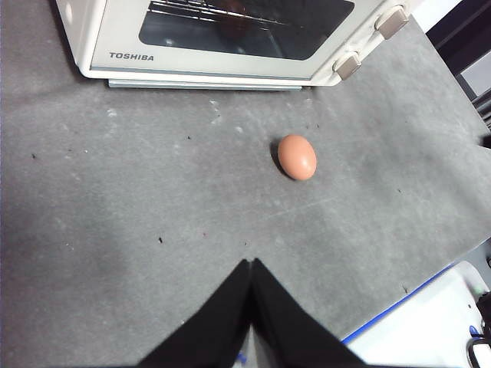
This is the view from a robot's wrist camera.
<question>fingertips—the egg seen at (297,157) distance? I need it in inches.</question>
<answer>About 12.0 in</answer>
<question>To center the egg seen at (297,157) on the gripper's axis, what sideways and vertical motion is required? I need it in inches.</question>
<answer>Right: 2.1 in; down: 1.8 in</answer>
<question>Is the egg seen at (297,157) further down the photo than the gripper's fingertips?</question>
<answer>No</answer>
